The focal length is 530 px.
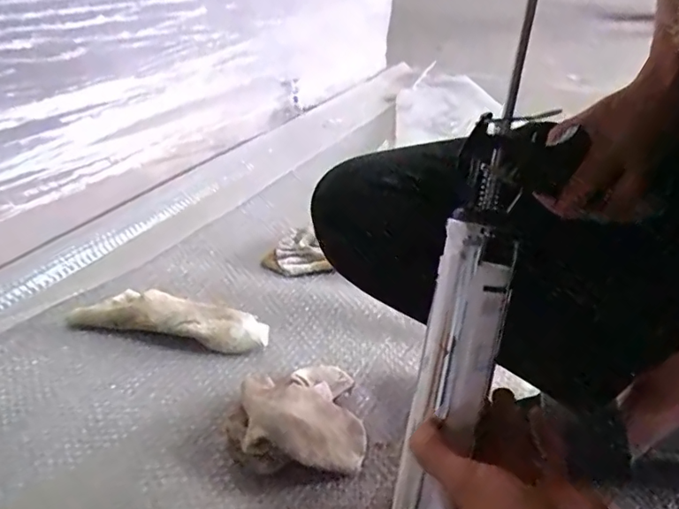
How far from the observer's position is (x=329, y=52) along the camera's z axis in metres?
1.525

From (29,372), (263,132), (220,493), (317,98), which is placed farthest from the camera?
(317,98)

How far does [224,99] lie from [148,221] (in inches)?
14.56

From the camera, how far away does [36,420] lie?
0.603 meters

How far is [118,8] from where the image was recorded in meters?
0.809

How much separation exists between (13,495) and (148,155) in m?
0.652

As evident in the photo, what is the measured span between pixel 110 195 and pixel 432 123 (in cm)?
84.9

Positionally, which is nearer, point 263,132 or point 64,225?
point 64,225

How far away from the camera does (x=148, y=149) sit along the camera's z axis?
0.998m

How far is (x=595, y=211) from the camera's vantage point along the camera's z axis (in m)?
0.368

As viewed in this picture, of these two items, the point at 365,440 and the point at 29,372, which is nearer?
the point at 365,440

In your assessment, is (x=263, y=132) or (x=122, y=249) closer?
(x=122, y=249)

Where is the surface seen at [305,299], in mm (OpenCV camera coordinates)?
(-51, 68, 795)

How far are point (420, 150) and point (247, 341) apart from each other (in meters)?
0.356

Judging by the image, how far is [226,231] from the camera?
3.237 feet

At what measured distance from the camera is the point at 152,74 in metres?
0.947

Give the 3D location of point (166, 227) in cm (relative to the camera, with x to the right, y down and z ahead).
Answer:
(-31.8, -5.0, 96.6)

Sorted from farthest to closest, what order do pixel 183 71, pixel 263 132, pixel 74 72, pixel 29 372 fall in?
pixel 263 132 > pixel 183 71 > pixel 74 72 > pixel 29 372

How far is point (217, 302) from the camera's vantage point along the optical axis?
0.774 metres

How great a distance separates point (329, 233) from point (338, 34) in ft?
3.909

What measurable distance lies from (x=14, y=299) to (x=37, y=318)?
7.0 centimetres

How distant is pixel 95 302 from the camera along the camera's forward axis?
77.8 cm

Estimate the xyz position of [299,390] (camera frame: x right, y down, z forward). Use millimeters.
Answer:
(-49, 165, 638)
